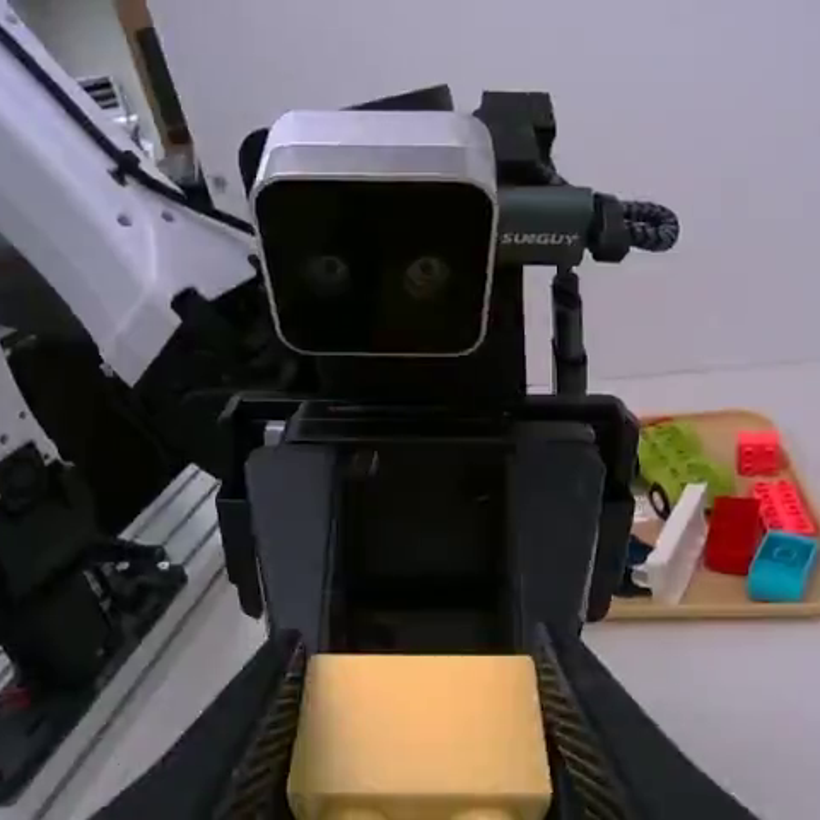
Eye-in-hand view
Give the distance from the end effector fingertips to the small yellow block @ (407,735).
14 mm from the fingertips.
